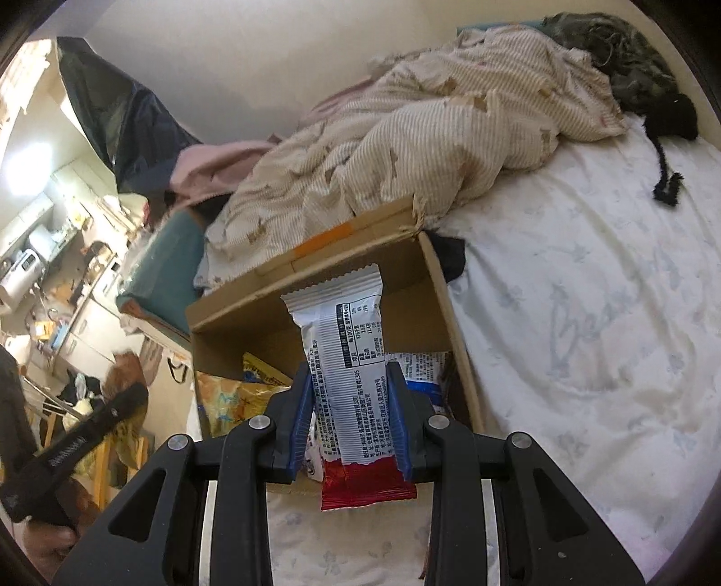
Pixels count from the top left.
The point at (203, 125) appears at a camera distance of 123 cm.
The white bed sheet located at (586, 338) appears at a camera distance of 19 cm.
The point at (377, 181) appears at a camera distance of 43 cm.
